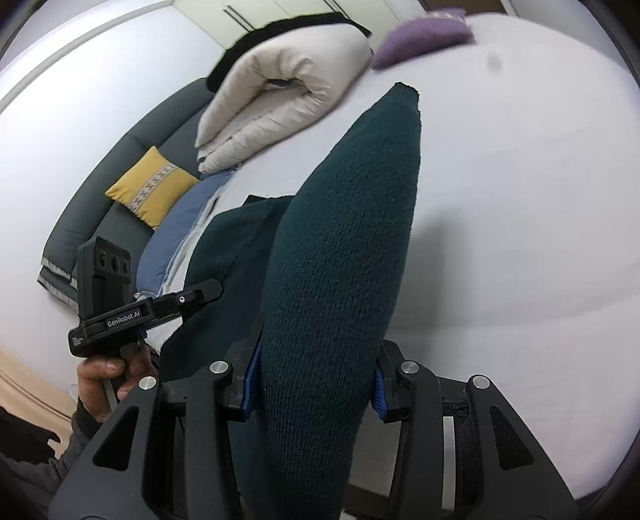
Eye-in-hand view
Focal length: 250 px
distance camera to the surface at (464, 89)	13.2 inches
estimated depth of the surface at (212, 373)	2.9 inches
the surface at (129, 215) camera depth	47.2 inches
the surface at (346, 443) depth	3.2 inches
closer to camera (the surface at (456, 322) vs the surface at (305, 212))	the surface at (305, 212)
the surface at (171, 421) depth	2.4 inches
